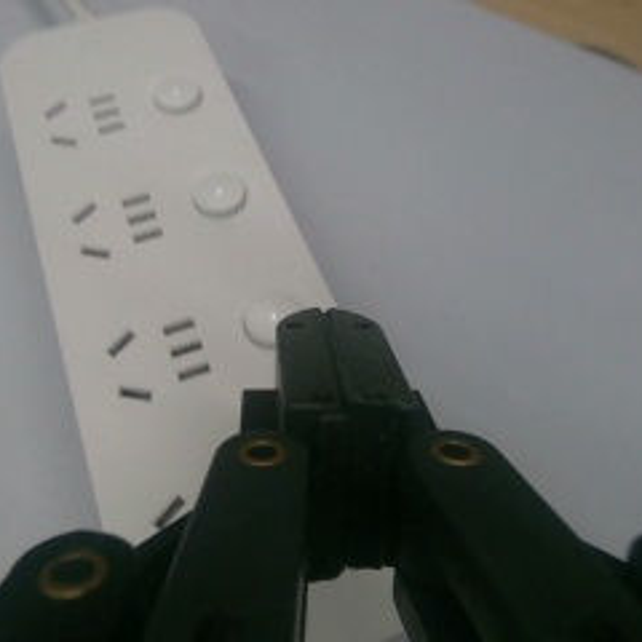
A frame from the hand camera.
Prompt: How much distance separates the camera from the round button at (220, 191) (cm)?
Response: That's 16.0 cm.

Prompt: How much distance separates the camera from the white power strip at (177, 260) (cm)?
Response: That's 15.0 cm.

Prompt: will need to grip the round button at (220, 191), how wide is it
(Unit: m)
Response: Close to 0.014 m.

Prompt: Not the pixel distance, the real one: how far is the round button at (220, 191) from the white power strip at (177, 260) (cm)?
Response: ~2.4 cm

